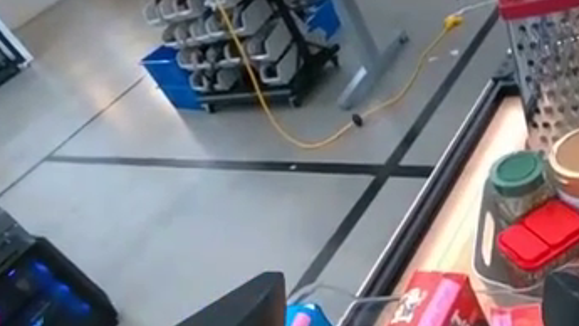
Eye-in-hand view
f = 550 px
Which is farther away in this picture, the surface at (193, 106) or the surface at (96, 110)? The surface at (96, 110) is further away.
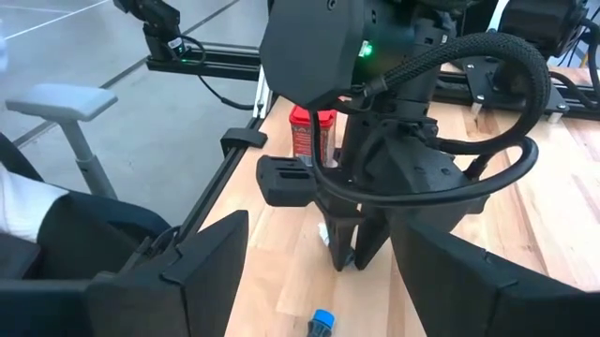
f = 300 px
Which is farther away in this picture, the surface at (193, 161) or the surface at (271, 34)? The surface at (193, 161) is further away.
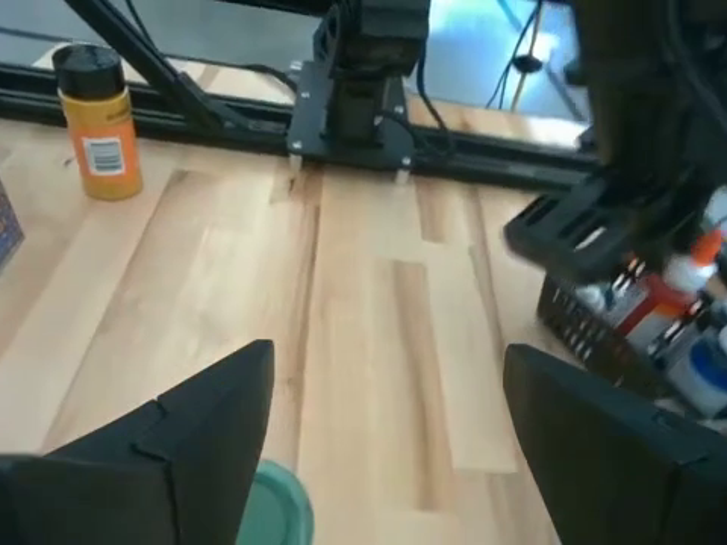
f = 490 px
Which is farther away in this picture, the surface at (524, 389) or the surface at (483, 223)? The surface at (483, 223) is further away.
